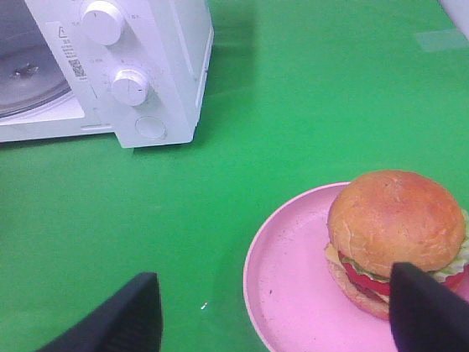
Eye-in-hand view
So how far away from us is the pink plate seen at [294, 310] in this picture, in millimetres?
About 381 mm.
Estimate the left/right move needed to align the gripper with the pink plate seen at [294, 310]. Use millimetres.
Right: 27 mm.
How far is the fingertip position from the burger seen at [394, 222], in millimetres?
About 230 mm.
